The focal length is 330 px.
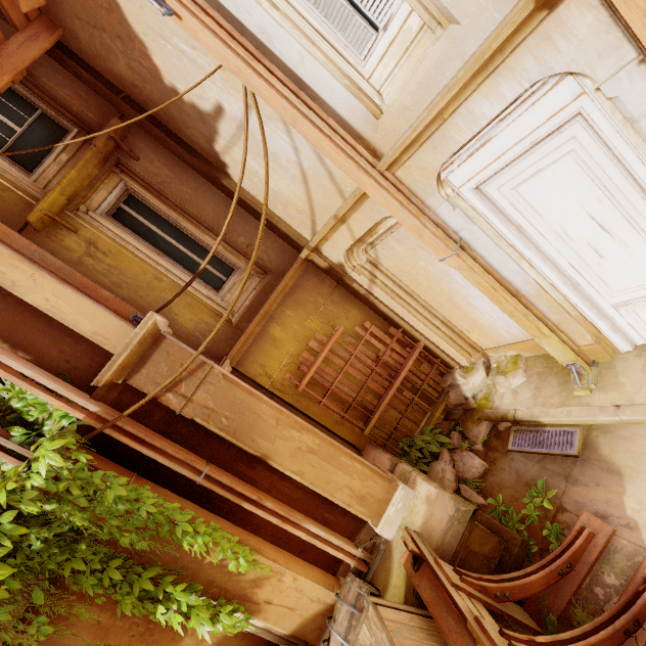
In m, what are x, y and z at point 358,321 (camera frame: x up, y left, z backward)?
(0.03, -0.71, -6.58)

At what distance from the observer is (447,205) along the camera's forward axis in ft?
13.9

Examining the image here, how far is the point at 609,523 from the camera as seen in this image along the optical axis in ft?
13.1

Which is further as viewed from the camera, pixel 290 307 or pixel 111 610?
pixel 290 307

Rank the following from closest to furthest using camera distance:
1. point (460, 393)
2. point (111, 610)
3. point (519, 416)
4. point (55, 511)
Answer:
1. point (55, 511)
2. point (111, 610)
3. point (519, 416)
4. point (460, 393)

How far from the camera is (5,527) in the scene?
3.18 m

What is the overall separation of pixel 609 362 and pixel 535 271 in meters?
1.99

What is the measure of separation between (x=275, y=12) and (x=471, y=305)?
505 cm

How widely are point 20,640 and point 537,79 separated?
7.25m

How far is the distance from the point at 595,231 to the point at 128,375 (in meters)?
5.76

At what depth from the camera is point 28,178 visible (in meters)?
5.46

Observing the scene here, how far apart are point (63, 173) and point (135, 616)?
6706 millimetres

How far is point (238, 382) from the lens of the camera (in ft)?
14.0

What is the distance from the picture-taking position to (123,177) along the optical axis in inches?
226

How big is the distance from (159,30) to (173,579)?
267 inches

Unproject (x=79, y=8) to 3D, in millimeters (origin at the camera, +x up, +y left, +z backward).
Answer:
(4379, 3398, -4549)

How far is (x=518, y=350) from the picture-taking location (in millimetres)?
6277

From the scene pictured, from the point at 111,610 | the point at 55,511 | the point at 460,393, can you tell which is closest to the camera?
the point at 55,511

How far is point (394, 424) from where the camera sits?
6844mm

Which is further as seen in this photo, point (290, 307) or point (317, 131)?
point (290, 307)

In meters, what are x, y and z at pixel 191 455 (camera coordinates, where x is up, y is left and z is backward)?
(-1.67, 1.66, -4.12)

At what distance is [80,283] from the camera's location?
13.2ft

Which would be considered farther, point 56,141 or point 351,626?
point 56,141
